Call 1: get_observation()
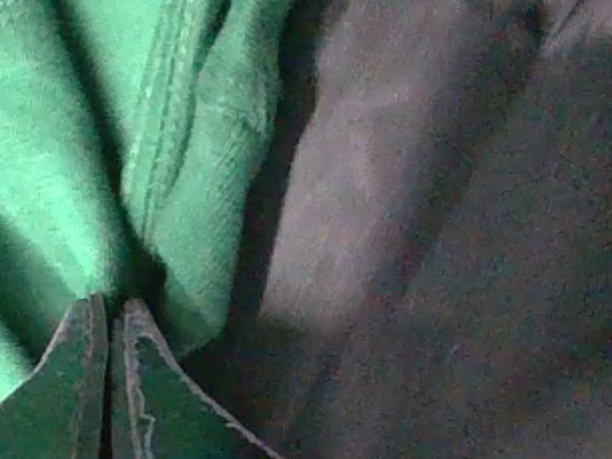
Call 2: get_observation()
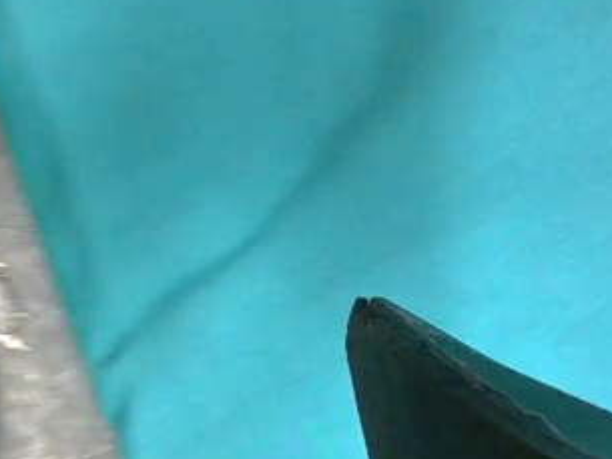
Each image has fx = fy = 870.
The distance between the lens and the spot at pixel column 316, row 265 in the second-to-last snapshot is 14 centimetres.
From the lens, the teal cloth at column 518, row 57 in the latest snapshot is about 20 centimetres away.
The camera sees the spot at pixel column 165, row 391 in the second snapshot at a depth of 22 centimetres.
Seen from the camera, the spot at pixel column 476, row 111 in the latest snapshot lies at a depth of 21 centimetres.
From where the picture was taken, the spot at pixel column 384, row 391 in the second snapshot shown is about 14 centimetres away.
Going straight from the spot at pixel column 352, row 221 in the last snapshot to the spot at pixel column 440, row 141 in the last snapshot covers 3 centimetres.
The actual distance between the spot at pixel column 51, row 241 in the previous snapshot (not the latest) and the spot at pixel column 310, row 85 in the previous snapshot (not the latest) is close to 5 centimetres.
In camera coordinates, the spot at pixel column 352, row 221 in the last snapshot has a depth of 21 centimetres.
